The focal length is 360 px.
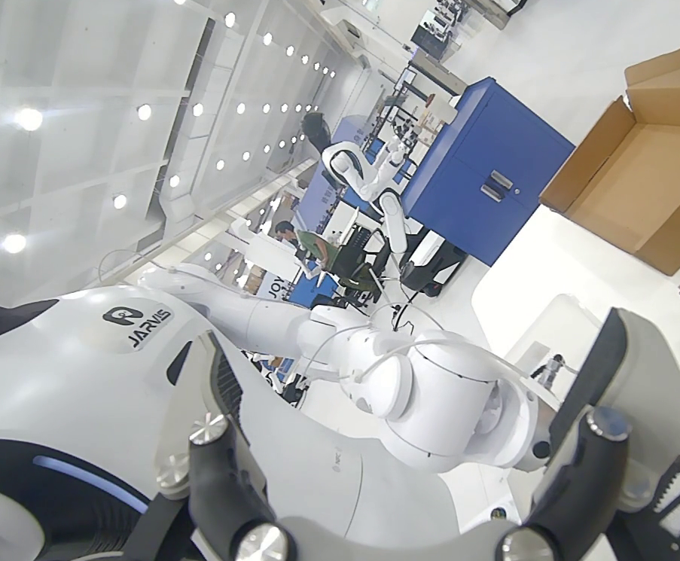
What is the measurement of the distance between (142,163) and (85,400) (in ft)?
15.460

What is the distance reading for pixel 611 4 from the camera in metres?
2.495

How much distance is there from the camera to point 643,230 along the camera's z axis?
469mm

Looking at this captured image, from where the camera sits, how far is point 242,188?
588.8cm

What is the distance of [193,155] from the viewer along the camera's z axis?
5.005 meters

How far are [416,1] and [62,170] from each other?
16.149ft

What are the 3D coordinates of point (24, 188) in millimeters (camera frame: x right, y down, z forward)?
(-2611, -769, 3236)

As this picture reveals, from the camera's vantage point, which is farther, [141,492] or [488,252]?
[488,252]

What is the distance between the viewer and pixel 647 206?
0.485m

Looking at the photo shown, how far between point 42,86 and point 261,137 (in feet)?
9.939

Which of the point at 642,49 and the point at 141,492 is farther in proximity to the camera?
the point at 642,49

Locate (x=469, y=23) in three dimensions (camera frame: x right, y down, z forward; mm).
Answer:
(1831, -3603, 4962)

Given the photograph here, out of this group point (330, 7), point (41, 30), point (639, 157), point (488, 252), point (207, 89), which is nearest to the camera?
point (639, 157)

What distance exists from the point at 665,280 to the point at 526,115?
112.3 cm

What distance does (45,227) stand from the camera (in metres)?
3.598

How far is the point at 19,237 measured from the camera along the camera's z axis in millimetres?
3393

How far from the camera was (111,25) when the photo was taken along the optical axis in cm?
321.6

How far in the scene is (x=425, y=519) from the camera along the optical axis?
456 mm

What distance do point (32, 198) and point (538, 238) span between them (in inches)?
160.09

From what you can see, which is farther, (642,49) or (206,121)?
(206,121)

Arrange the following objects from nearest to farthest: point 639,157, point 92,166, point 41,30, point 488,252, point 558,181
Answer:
point 639,157 → point 558,181 → point 488,252 → point 41,30 → point 92,166

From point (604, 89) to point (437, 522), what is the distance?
2.569 meters

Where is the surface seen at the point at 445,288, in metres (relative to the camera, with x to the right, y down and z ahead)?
(0.787, 0.040, 2.513)
